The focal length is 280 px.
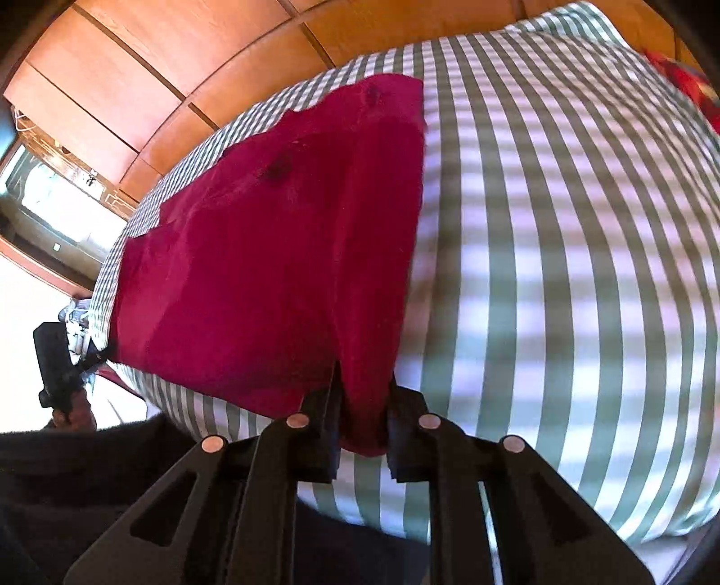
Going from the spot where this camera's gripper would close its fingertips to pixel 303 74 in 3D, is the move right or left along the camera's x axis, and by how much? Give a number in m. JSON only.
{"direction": "left", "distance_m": 0.114}

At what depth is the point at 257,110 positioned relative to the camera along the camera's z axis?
0.453 metres

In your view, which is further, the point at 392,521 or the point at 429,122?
the point at 429,122

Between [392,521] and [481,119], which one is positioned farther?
[481,119]

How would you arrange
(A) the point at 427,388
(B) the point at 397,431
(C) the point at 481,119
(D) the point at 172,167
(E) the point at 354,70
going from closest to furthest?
(B) the point at 397,431, (A) the point at 427,388, (C) the point at 481,119, (E) the point at 354,70, (D) the point at 172,167

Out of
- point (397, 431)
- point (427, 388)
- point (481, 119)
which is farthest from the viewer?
point (481, 119)

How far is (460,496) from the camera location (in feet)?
0.151

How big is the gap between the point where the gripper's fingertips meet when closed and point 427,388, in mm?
44

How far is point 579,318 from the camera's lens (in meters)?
0.121

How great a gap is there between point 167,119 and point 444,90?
2.540 ft

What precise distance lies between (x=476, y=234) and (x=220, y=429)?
0.868 ft

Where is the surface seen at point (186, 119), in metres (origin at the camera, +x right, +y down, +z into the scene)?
(-0.480, -0.516, 0.541)

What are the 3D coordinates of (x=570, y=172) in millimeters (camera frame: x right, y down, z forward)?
(161, -99, 147)

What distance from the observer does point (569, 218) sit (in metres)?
0.140

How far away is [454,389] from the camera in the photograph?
0.141 meters

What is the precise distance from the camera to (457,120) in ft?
0.692

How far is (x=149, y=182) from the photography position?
0.805 m

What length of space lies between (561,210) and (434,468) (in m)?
0.180

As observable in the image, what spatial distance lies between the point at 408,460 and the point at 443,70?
40.1 cm

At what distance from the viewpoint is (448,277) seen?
165 mm

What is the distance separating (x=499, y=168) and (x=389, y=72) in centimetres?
26.5

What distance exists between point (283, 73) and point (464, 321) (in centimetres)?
60.4

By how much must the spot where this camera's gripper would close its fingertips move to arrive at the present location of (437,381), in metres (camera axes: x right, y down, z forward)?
(0.043, 0.007, 0.018)

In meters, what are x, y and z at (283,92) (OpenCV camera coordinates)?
(-0.152, -0.431, 0.434)

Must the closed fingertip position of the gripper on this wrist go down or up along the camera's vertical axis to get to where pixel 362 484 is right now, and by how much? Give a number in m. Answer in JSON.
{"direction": "down", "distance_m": 0.076}

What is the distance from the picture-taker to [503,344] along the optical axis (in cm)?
13.7

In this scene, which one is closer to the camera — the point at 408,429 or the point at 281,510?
the point at 281,510
